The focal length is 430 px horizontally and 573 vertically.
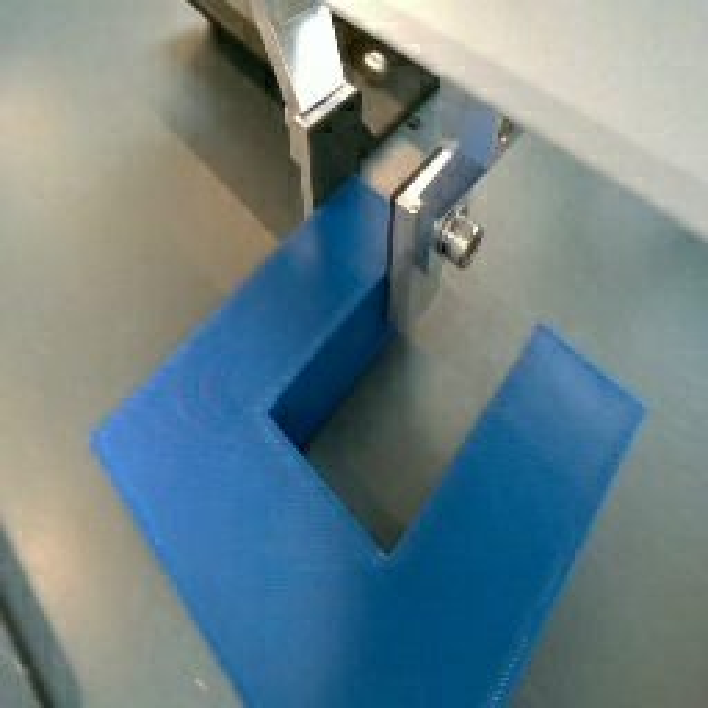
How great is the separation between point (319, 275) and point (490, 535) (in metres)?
0.074

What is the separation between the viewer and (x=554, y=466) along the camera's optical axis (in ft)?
0.348

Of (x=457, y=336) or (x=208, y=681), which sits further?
(x=457, y=336)

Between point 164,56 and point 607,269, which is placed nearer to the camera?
point 607,269

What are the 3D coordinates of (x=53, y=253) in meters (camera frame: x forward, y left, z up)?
(0.170, 0.116, 0.030)

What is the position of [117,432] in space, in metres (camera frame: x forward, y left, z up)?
(0.110, 0.059, -0.015)

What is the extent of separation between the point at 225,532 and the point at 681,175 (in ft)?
0.321

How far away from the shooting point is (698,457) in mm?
138

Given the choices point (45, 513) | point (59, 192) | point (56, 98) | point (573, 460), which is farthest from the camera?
point (56, 98)

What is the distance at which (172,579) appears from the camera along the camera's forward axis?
0.096m

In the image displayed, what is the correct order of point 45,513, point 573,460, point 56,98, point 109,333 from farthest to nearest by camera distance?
1. point 56,98
2. point 109,333
3. point 45,513
4. point 573,460

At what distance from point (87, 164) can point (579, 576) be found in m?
0.224

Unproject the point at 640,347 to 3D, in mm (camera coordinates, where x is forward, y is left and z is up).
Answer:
(154, -106, 2)

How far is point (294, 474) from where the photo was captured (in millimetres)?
107

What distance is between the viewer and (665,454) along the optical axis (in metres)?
0.138

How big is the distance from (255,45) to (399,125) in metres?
0.070

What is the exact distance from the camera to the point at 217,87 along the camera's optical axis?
0.695ft

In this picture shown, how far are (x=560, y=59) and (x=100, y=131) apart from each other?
0.205 m

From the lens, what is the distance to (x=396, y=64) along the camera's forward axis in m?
0.210

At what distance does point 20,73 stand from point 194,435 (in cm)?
20.4

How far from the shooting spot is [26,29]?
0.230 meters

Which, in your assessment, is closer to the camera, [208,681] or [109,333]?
[208,681]

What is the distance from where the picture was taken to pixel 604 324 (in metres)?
0.158
